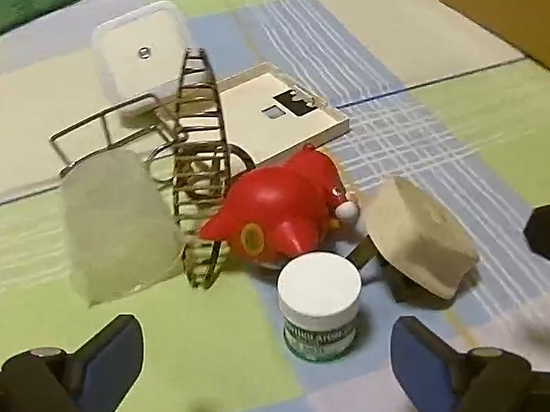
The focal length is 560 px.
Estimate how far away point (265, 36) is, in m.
0.427
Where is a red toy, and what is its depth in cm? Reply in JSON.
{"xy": [277, 210], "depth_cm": 22.9}
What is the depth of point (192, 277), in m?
0.248
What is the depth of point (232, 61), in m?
0.402
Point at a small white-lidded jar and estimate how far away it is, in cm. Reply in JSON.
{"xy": [319, 286], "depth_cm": 20.5}
